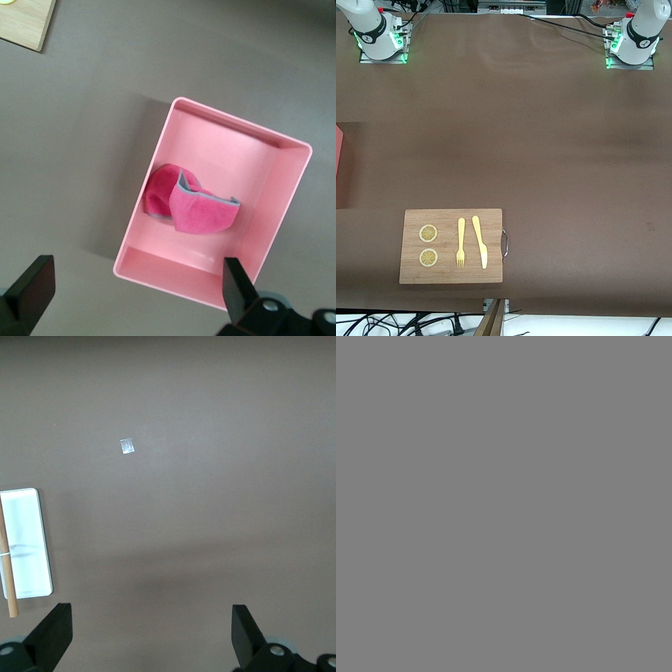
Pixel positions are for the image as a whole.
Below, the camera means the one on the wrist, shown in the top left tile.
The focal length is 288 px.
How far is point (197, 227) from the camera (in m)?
0.51
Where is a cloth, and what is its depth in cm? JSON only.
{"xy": [192, 206], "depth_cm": 48.9}
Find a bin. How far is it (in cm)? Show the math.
Position in the image: (174, 266)
Edge pixels: (143, 184), (276, 233)
Size in the image = sqrt((276 - 143)^2 + (233 - 184)^2) = 142 px
Actual size ≈ 25.5 cm
Distance from the camera = focal length * actual size / size in the image = 288 * 25.5 / 142 = 51.7 cm
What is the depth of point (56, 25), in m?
0.52
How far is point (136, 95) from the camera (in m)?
0.54
